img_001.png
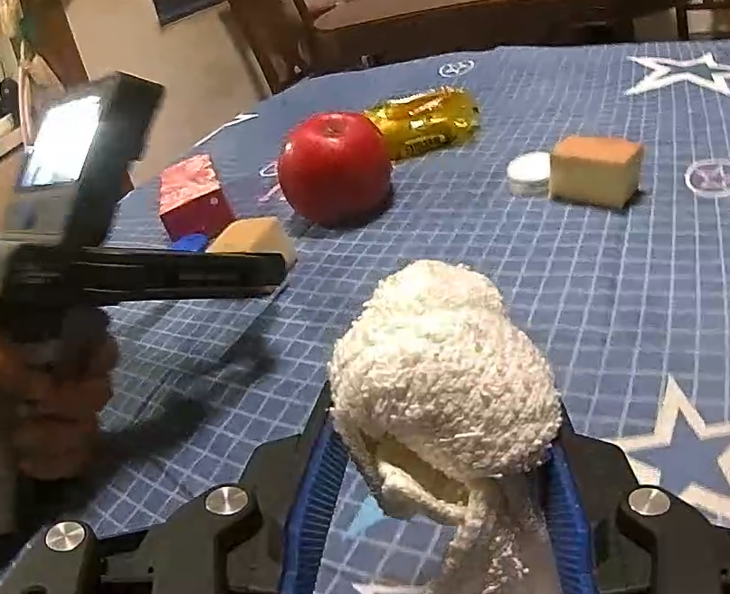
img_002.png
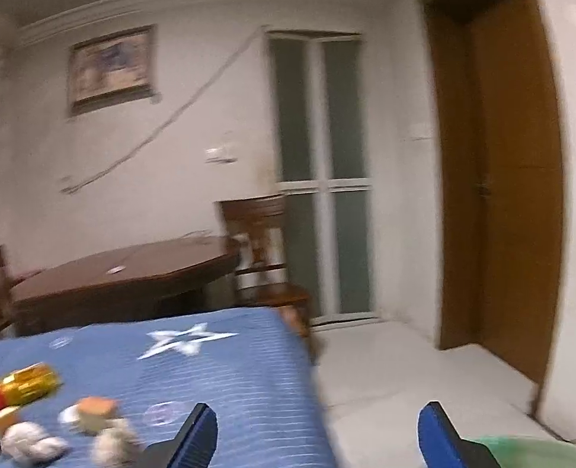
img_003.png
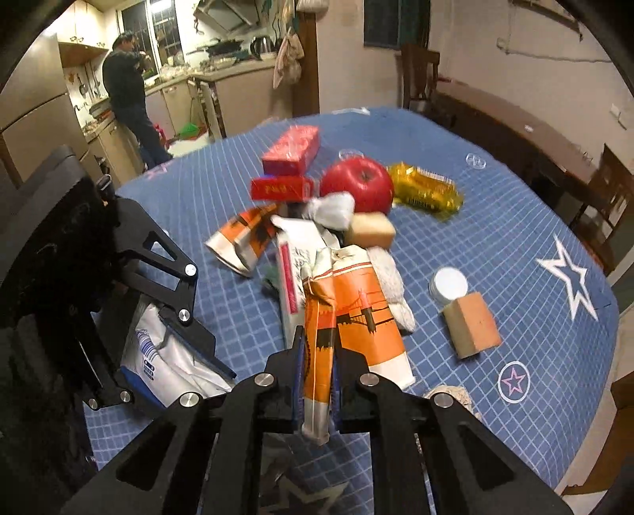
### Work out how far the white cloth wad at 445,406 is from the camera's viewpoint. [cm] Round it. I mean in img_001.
9 cm.

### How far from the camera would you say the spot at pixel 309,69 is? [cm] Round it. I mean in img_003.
107 cm.

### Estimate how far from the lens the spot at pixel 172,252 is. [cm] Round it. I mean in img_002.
154 cm.

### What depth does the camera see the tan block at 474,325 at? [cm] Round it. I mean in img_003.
17 cm.

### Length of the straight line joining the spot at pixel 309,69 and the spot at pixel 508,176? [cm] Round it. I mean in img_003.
131 cm.

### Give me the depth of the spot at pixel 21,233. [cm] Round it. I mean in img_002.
196 cm.

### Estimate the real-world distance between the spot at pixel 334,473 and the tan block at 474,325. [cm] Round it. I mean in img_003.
16 cm.

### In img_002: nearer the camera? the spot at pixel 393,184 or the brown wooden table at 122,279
The brown wooden table at 122,279.

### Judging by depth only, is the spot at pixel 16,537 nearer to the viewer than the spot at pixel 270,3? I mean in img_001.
Yes.

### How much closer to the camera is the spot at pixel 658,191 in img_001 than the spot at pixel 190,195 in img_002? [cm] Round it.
190 cm.

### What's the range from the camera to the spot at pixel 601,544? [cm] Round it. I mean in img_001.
7 cm.

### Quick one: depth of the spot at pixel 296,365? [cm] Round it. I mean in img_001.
24 cm.

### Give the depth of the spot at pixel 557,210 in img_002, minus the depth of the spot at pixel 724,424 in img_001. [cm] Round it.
90 cm.

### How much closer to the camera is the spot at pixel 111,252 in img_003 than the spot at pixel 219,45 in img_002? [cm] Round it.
201 cm.

